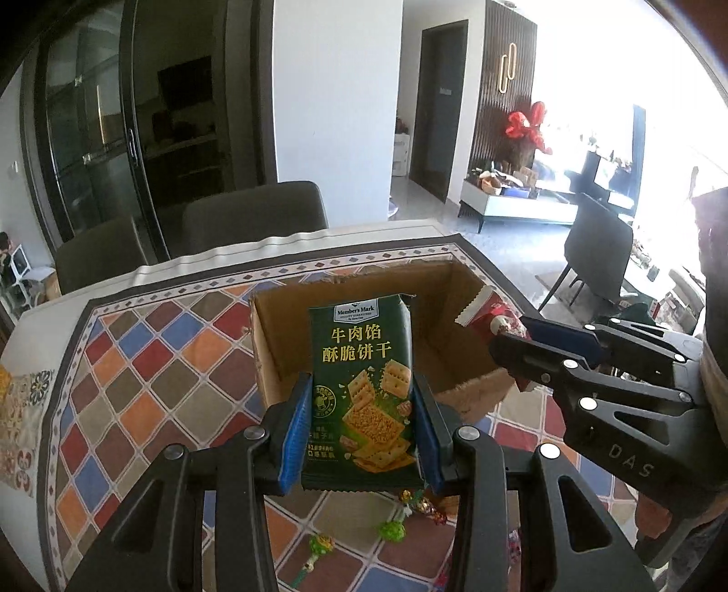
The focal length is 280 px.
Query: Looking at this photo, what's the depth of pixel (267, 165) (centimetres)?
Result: It's about 114 centimetres away.
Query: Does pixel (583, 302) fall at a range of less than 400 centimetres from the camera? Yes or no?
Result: Yes
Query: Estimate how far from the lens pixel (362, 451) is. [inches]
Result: The depth is 4 inches.
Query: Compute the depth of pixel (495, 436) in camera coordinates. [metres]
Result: Around 0.30 metres.
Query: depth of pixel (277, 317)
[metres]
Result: 0.27 metres.
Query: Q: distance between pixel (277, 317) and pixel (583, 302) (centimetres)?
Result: Roughly 223 centimetres.
